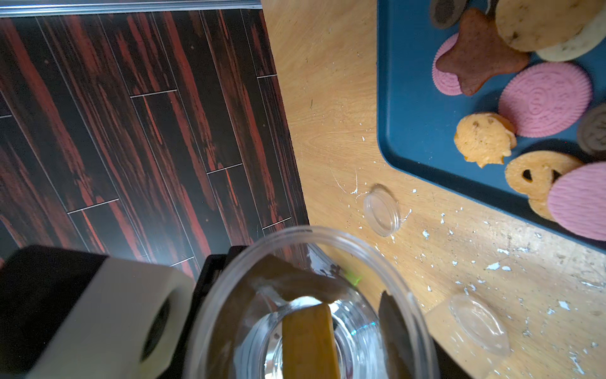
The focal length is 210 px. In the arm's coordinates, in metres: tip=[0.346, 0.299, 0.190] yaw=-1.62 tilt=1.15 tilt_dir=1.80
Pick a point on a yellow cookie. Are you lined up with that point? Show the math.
Yellow cookie: at (535, 24)
Where the gripper would land if lowered vertically: (530, 193)
Error right in the image ≈ -0.046 m, after correcting for the viewing angle (in raw pixels, the point is right of the landing spot)
Error up in the image ≈ 0.088 m
Image right, in the arm's axes = (cos(yaw), sin(yaw)) = (cos(-1.62), sin(-1.62)) = (-0.049, -0.999)
Image up, in the arm's axes = (-sin(yaw), cos(yaw)) = (0.999, -0.049)
Move = error right × image right + error up × image up = -0.046 × (-0.049, -0.999) + 0.088 × (0.999, -0.049) = (0.090, 0.042) m
New position = tip + move = (0.346, 0.299) + (0.090, 0.042) = (0.436, 0.341) m
Distance to move = √(0.090² + 0.042²) = 0.099 m
Lined up (within 0.02 m)? 0.099 ≥ 0.02, so no
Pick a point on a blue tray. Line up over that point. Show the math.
Blue tray: at (419, 115)
Where the gripper would land if lowered vertically: (530, 193)
Error right in the image ≈ -0.110 m
Error up in the image ≈ 0.011 m
Image right, in the arm's axes = (cos(yaw), sin(yaw)) = (cos(-1.62), sin(-1.62)) = (-0.049, -0.999)
Image up, in the arm's axes = (-sin(yaw), cos(yaw)) = (0.999, -0.049)
Move = error right × image right + error up × image up = -0.110 × (-0.049, -0.999) + 0.011 × (0.999, -0.049) = (0.016, 0.109) m
New position = tip + move = (0.346, 0.299) + (0.016, 0.109) = (0.362, 0.408) m
Distance to move = √(0.016² + 0.109²) = 0.110 m
Already lined up (within 0.02 m)? 0.110 ≥ 0.02, so no
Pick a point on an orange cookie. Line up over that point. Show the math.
Orange cookie: at (484, 136)
Where the gripper would land if lowered vertically: (530, 193)
Error right in the image ≈ -0.040 m
Error up in the image ≈ 0.024 m
Image right, in the arm's axes = (cos(yaw), sin(yaw)) = (cos(-1.62), sin(-1.62)) = (-0.049, -0.999)
Image up, in the arm's axes = (-sin(yaw), cos(yaw)) = (0.999, -0.049)
Move = error right × image right + error up × image up = -0.040 × (-0.049, -0.999) + 0.024 × (0.999, -0.049) = (0.026, 0.039) m
New position = tip + move = (0.346, 0.299) + (0.026, 0.039) = (0.372, 0.338) m
Distance to move = √(0.026² + 0.039²) = 0.047 m
Already lined up (within 0.02 m)? 0.047 ≥ 0.02, so no
